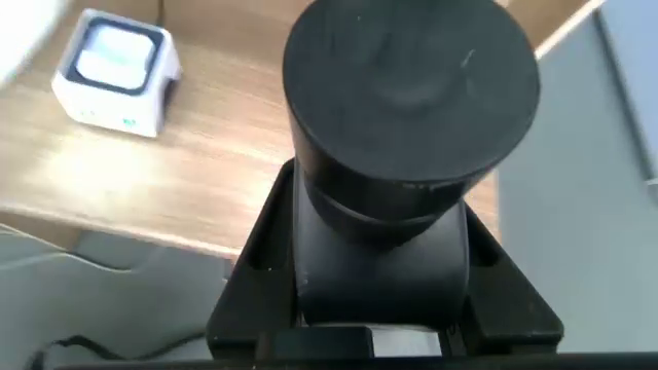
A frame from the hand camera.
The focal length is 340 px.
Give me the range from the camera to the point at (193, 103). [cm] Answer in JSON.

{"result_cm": 43.7}

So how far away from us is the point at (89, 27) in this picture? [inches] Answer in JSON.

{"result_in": 14.2}

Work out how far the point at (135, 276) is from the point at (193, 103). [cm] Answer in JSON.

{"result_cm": 73.1}

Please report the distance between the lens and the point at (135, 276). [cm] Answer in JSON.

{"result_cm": 94.5}

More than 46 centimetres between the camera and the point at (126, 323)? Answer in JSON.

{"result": true}

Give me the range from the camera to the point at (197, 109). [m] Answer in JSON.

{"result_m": 0.436}

